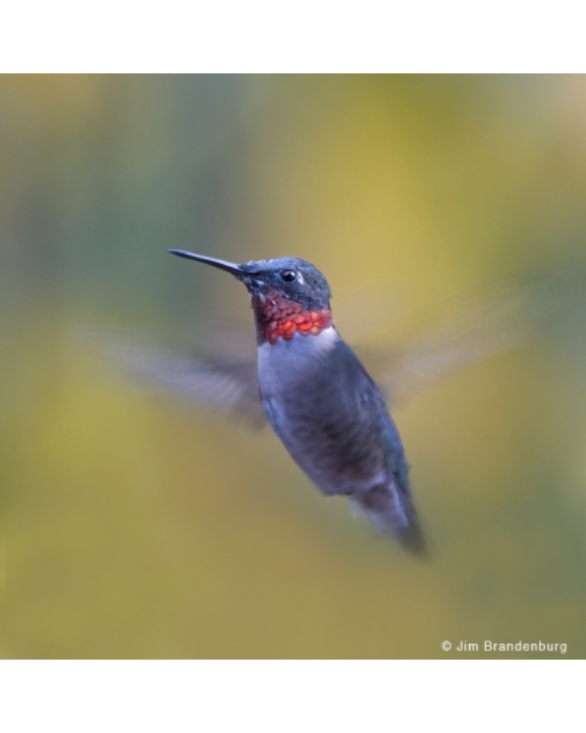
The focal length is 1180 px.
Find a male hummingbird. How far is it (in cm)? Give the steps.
Location: (320, 393)
Edges: (246, 264), (410, 549)
Apparent size = √((410 − 246)² + (549 − 264)²) = 329 px
Physical size ≈ 6.2 cm
Distance = focal length × physical size ÷ apparent size = 1180 × 6.2 ÷ 329 = 22.2 cm
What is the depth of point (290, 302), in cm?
21.3
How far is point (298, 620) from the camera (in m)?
0.30
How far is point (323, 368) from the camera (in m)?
0.22
